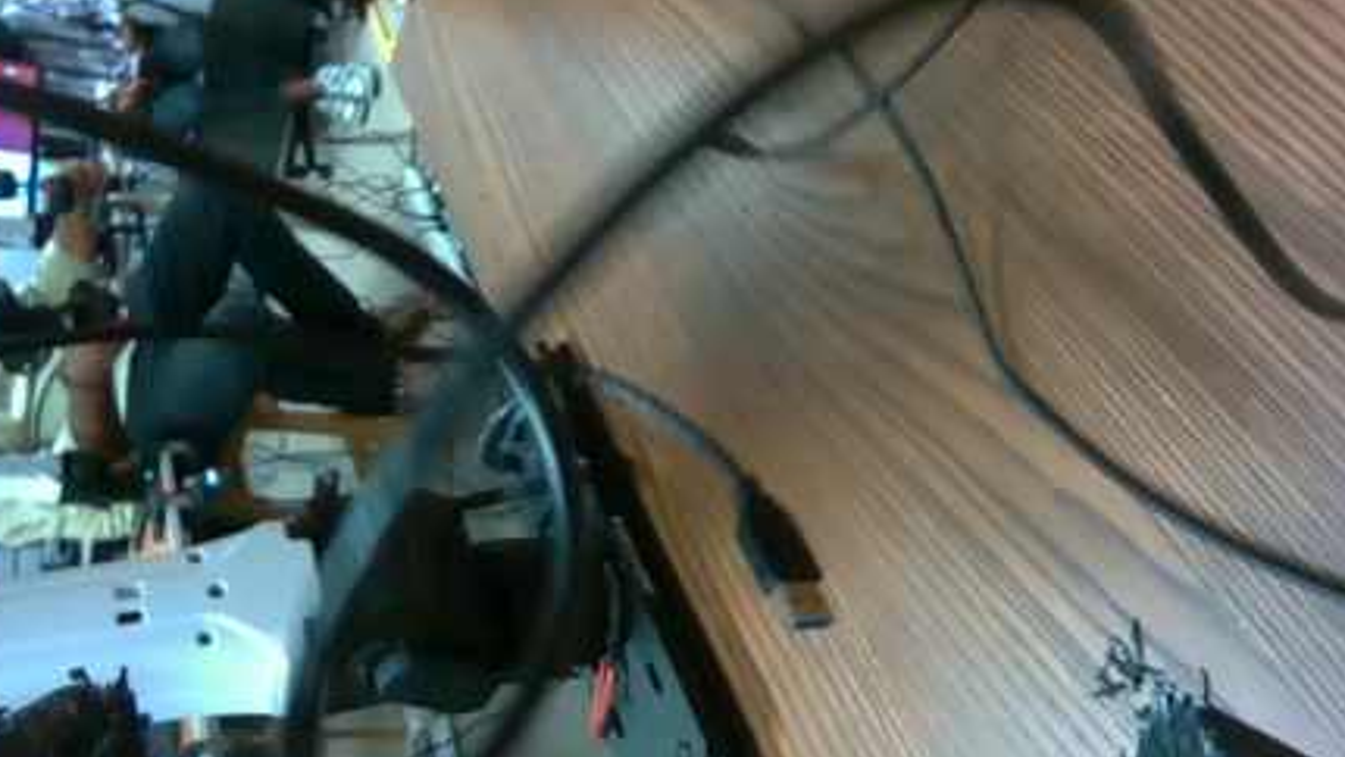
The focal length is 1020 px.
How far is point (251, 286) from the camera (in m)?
2.244
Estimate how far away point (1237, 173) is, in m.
0.278
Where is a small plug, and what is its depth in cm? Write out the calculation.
Pixel: (767, 533)
Opposite edges: (742, 481), (815, 627)
Span in pixels = sqrt((815 - 742)**2 + (627 - 481)**2) = 163 px
True span ~ 7.2 cm
Depth = focal length * true span / span in pixels = 1020 * 7.2 / 163 = 45.1 cm
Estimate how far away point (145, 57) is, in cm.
362.5
